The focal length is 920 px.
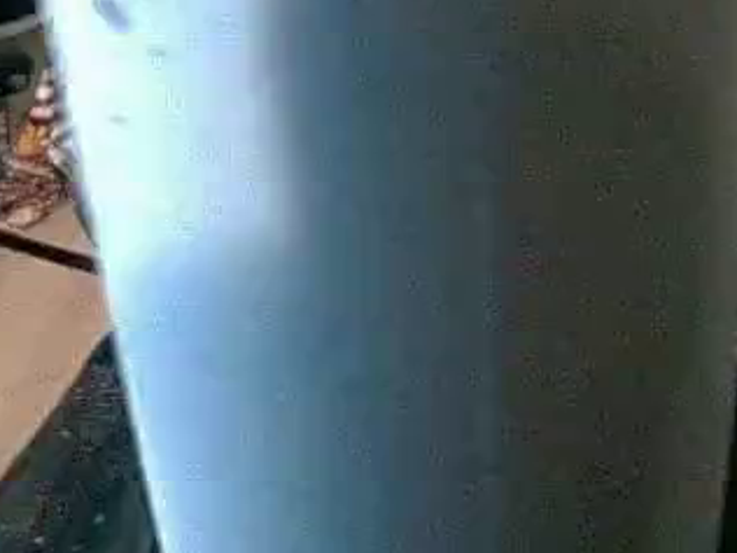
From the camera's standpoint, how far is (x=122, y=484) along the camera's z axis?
7.0cm

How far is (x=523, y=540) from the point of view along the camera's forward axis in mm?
61

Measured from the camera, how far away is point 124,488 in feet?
0.228

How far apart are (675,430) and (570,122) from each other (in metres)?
0.024

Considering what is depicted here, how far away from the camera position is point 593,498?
0.200ft

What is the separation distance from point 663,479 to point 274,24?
0.040 metres

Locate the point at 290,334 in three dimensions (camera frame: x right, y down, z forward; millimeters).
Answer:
(-5, 3, 54)

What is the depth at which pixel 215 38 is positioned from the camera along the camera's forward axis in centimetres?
4.8

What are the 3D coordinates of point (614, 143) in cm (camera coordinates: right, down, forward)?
(1.4, -0.7, 5.1)

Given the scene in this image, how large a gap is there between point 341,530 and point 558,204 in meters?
0.025

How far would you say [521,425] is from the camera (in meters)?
0.057

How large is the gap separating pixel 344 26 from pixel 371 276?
0.045 feet

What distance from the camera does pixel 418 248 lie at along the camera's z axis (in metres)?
0.051

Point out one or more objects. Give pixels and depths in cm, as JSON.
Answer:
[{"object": "leg", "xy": [399, 234], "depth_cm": 5.1}]

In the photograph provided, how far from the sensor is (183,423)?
0.060 meters
